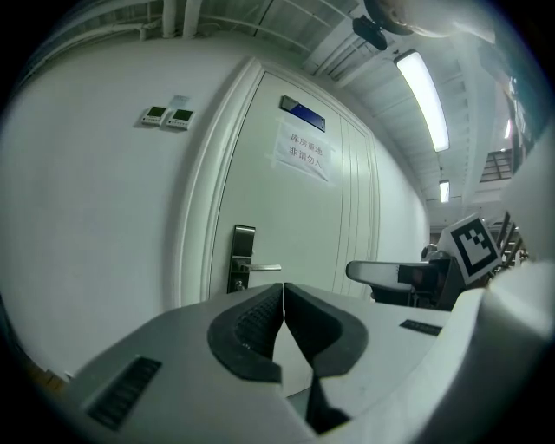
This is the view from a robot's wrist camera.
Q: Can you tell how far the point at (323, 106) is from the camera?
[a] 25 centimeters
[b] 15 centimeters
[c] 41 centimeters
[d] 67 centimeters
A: d
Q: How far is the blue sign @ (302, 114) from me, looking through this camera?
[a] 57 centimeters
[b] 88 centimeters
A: a
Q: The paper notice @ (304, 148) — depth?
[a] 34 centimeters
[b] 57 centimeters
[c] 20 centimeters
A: b
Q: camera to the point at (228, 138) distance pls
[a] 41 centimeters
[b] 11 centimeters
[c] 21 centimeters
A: a
